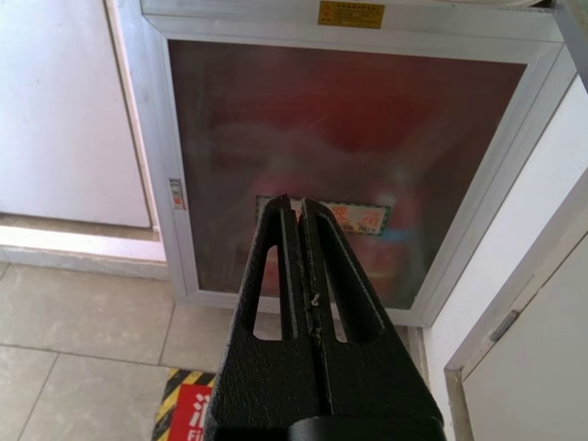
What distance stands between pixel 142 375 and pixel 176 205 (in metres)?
0.565

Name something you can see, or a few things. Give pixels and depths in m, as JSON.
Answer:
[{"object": "red floor marking", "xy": [182, 410], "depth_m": 1.150}]

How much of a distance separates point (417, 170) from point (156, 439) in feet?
2.965

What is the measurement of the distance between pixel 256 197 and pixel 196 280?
338 mm

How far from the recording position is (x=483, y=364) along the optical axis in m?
0.926

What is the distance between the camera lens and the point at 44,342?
124.0 centimetres

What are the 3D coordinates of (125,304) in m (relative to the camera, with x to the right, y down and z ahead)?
(-0.528, 0.265, 1.352)

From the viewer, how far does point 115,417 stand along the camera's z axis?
1.118 meters

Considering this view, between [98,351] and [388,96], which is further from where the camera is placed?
[98,351]

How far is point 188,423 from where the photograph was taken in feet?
3.689

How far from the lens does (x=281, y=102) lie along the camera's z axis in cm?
75.2

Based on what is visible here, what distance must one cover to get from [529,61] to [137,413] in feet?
3.800

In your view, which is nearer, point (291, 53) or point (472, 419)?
point (291, 53)

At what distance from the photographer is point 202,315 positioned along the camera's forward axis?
4.432 ft

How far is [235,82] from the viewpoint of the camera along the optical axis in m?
0.729

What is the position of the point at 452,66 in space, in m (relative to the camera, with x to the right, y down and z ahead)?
(0.241, -0.235, 0.694)

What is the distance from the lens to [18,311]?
1.297m
